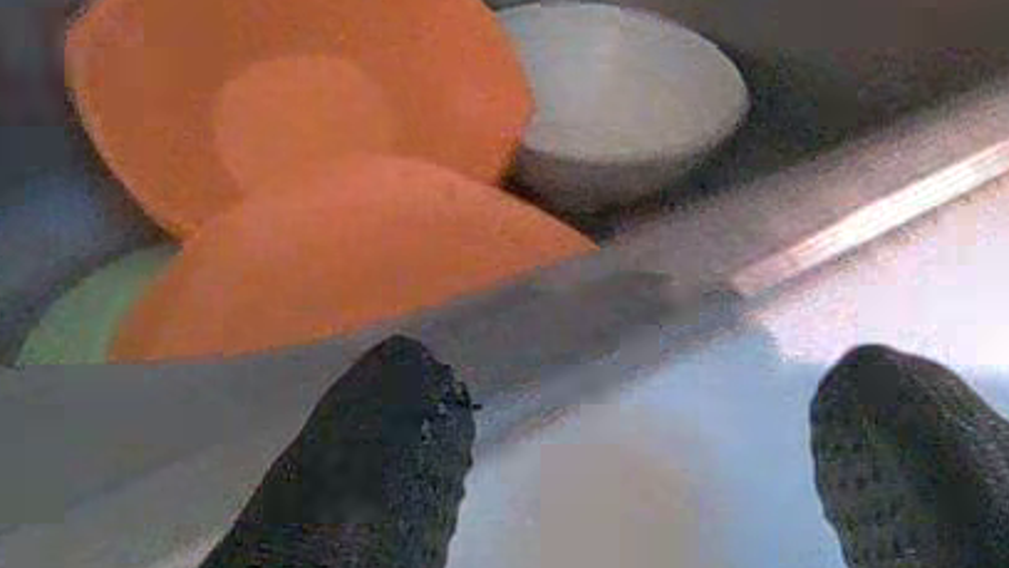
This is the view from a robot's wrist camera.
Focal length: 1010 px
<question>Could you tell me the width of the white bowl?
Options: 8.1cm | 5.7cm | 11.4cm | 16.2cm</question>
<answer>11.4cm</answer>
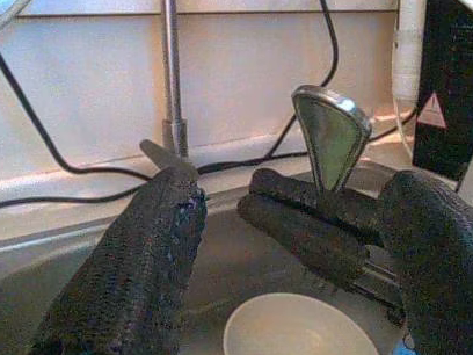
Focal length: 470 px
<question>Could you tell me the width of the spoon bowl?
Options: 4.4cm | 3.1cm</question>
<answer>3.1cm</answer>
